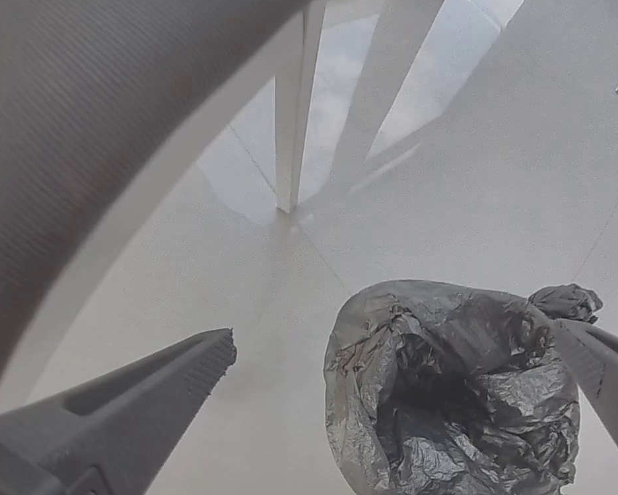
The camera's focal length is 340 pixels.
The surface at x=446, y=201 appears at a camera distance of 58 centimetres.
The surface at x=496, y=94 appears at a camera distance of 66 centimetres.
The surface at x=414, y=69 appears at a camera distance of 64 centimetres.
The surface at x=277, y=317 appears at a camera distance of 51 centimetres.
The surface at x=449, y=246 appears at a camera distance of 56 centimetres.
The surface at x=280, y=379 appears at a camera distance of 49 centimetres.
